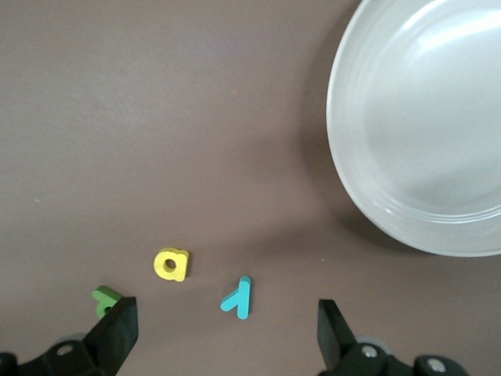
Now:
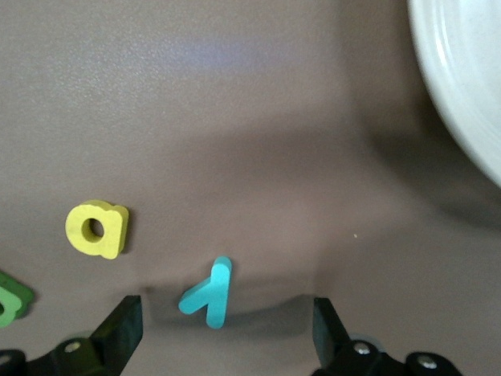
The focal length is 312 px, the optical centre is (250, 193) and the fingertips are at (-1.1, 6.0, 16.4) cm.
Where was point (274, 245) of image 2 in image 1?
[275, 267]
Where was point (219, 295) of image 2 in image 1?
[244, 299]
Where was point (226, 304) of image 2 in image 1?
[248, 303]
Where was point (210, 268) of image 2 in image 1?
[238, 283]
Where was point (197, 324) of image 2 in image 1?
[231, 317]
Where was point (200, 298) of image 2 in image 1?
[233, 301]
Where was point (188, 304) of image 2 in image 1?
[226, 305]
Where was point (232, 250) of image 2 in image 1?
[250, 272]
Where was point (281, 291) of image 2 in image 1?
[281, 294]
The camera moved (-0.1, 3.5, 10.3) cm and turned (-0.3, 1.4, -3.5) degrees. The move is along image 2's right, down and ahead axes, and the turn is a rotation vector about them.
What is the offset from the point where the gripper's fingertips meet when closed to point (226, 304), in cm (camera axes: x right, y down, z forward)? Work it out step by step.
Same point in image 1: (248, 303)
Lens distortion: small
With the camera's turn undone = (248, 303) rotated by (0.3, -1.4, 3.5) degrees = (234, 301)
Disparity in x = 234 - 226 = 8 px, too small to triangulate
Depth by eye ≈ 14.7 cm
Right of the camera = (x - centre x) * depth / focal length = (226 - 250) * 14.7 / 312 = -1.1 cm
Down from the camera = (y - centre y) * depth / focal length = (304 - 193) * 14.7 / 312 = 5.2 cm
Offset = (right, down, depth) - fingertips = (-1.1, 5.2, 14.7) - (-1.1, 6.0, 16.4) = (0.0, -0.8, -1.7) cm
Would closing now pinch that exact spot? yes
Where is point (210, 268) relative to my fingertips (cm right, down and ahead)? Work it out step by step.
Same point in image 1: (238, 283)
Lens distortion: small
With the camera's turn undone = (238, 283) rotated by (0.3, -1.4, 3.5) degrees = (225, 280)
Disparity in x = 225 - 210 = 15 px
Pixels from centre = 225 - 250 = -25 px
Depth = (focal length * move right - pixels from centre * move ahead) / disparity = (312 * (-0.1) - (-25) * 10.3) / 15 = (-31.2 - (-257.5)) / 15 = 226.3 / 15 = 15.1 cm
Right of the camera = (x - centre x) * depth / focal length = (210 - 250) * 15.1 / 312 = -1.9 cm
Down from the camera = (y - centre y) * depth / focal length = (268 - 193) * 15.1 / 312 = 3.6 cm
Offset = (right, down, depth) - fingertips = (-1.9, 3.6, 15.1) - (-1.1, 6.0, 16.4) = (-0.8, -2.4, -1.3) cm
Would closing now pinch that exact spot? no
